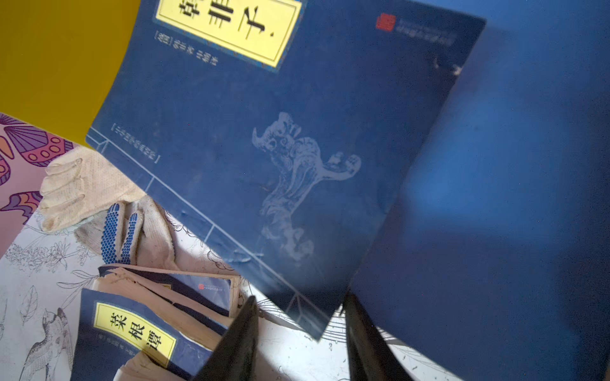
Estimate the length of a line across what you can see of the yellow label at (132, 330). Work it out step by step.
Physical size ≈ 9.1 cm
Opposite edges: (96, 309), (171, 353)
Size in the image = √((171 − 96)² + (353 − 309)²) = 87 px
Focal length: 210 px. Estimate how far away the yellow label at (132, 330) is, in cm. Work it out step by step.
Distance from the camera = focal length × physical size / size in the image = 210 × 9.1 / 87 = 22.0 cm
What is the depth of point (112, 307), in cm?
21.9
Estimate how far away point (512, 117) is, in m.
0.101
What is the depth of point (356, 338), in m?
0.073
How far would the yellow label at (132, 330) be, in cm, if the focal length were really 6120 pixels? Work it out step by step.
Distance from the camera = focal length × physical size / size in the image = 6120 × 9.1 / 87 = 640.1 cm
